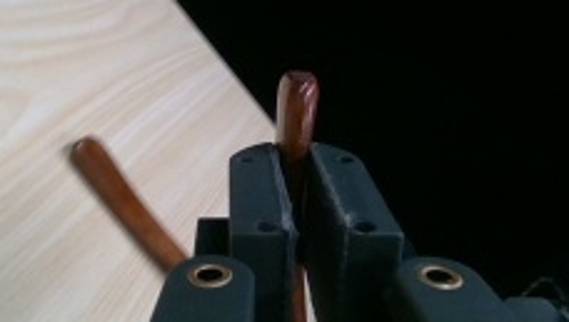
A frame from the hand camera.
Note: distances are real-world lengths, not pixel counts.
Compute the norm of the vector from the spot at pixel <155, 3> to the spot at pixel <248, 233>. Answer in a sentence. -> The real-world distance between the spot at pixel <155, 3> and the spot at pixel <248, 233> is approximately 32.2 cm.
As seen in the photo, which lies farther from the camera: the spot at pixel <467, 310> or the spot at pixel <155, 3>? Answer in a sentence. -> From the camera's viewpoint, the farther of the spot at pixel <467, 310> and the spot at pixel <155, 3> is the spot at pixel <155, 3>.
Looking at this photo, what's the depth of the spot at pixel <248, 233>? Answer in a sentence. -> The depth at the spot at pixel <248, 233> is 7.8 cm.
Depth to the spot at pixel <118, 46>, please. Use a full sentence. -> The distance between the camera and the spot at pixel <118, 46> comes out to 29.0 cm.
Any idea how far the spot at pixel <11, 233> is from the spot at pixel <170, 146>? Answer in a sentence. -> Taking depth into account, the spot at pixel <11, 233> and the spot at pixel <170, 146> are 11.8 cm apart.
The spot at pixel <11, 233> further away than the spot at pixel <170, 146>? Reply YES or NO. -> NO.
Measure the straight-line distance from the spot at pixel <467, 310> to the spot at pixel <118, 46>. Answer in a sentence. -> The vector from the spot at pixel <467, 310> to the spot at pixel <118, 46> has a length of 26.4 cm.
